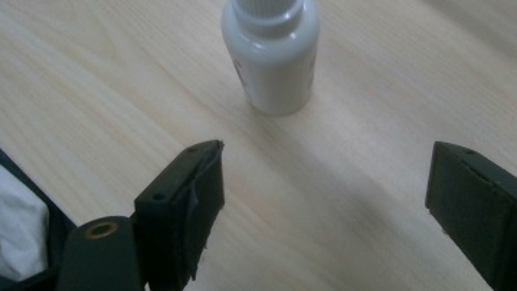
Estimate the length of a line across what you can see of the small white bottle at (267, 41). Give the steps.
Physical size: about 2.9 cm
Edge pixels: (225, 41), (317, 41)
Size in the image = 317 - 225 = 92 px
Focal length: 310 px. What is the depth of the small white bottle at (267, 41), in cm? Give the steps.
Distance from the camera = focal length * physical size / size in the image = 310 * 2.9 / 92 = 9.8 cm
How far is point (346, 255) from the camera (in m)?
0.127
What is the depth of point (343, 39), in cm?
14.6
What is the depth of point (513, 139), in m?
0.134
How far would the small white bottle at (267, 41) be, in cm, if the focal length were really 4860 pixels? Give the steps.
Distance from the camera = focal length * physical size / size in the image = 4860 * 2.9 / 92 = 153.2 cm
